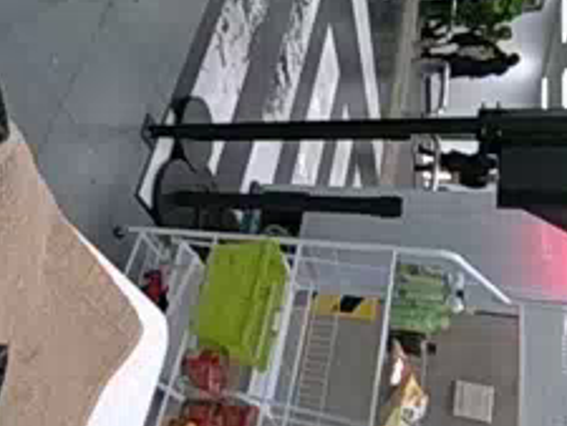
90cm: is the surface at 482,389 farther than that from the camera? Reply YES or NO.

YES

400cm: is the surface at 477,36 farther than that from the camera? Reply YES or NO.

YES

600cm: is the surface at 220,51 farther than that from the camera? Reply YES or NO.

NO

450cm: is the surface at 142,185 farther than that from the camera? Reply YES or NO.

NO

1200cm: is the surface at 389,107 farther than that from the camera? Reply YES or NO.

NO

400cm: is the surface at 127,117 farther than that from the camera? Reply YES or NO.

NO

